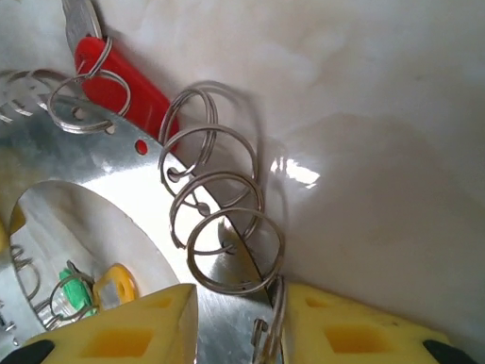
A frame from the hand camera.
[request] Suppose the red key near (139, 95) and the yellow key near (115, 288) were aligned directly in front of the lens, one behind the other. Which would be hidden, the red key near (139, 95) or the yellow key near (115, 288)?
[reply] The yellow key.
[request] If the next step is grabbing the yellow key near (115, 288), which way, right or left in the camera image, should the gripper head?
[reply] Left.
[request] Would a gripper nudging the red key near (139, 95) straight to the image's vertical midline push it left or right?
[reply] Right.
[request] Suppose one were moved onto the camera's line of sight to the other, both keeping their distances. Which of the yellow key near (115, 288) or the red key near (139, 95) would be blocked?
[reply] The yellow key.
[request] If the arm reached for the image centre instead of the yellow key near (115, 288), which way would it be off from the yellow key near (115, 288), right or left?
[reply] Right.
